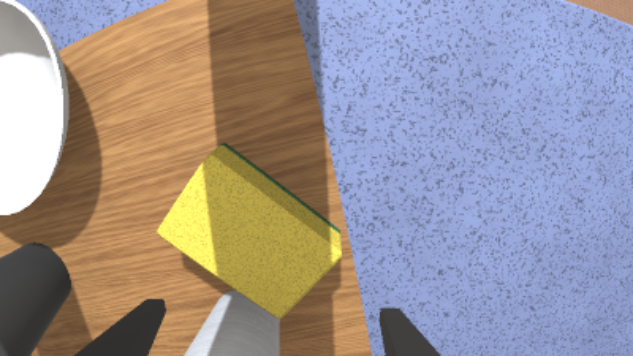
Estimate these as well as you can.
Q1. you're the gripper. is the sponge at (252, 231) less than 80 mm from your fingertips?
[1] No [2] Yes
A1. [1] No

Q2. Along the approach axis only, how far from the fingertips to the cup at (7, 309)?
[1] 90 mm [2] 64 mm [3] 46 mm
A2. [2] 64 mm

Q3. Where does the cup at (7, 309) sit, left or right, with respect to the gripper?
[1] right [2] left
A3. [2] left

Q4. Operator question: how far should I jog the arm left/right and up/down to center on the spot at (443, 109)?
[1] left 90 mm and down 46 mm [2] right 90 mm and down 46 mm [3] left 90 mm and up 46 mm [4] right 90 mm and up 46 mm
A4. [4] right 90 mm and up 46 mm

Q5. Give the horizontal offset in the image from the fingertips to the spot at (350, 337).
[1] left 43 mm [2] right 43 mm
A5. [2] right 43 mm

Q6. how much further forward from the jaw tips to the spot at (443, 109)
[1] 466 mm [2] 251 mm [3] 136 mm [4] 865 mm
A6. [3] 136 mm

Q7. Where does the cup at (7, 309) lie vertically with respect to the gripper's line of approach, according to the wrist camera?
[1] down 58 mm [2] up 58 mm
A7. [1] down 58 mm

